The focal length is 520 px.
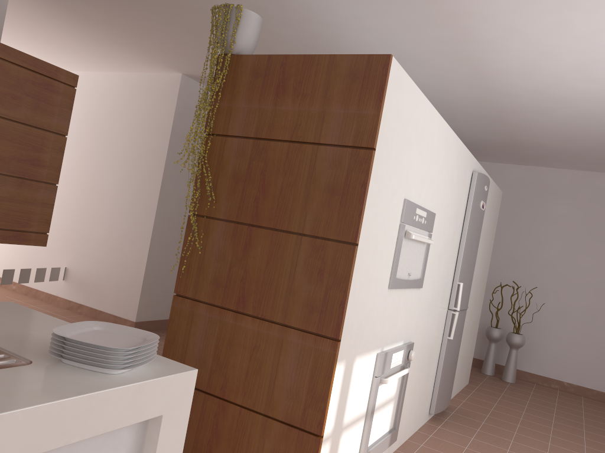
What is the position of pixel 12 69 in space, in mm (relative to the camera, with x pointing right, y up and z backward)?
(-1771, 959, -3202)

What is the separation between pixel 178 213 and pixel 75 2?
7.12ft

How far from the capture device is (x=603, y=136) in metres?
4.51

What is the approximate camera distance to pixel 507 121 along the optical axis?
15.1 feet

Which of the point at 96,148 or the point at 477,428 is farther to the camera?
the point at 96,148

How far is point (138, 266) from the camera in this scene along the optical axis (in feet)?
16.4

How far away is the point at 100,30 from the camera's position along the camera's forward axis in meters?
4.15

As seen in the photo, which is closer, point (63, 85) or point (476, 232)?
point (63, 85)

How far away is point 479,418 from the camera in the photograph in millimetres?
4205

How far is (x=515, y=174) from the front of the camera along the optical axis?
634 cm

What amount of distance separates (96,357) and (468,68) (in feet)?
10.2

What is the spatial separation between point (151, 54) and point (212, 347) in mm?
3077

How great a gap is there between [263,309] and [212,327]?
293 mm

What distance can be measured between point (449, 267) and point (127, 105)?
3.54 meters

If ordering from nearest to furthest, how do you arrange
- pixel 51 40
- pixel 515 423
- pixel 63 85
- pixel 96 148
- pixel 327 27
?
1. pixel 327 27
2. pixel 63 85
3. pixel 515 423
4. pixel 51 40
5. pixel 96 148

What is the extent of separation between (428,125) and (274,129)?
34.6 inches

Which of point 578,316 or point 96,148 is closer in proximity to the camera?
point 96,148

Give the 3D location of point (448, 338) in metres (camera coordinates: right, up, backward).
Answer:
(1.08, -0.83, -3.89)

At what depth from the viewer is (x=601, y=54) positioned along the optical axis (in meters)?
2.94

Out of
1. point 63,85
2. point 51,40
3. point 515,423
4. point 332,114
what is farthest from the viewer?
point 51,40

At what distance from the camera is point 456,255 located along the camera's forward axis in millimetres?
3906

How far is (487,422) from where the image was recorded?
413cm

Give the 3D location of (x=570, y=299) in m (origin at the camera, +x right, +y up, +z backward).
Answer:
(3.04, -0.83, -5.94)
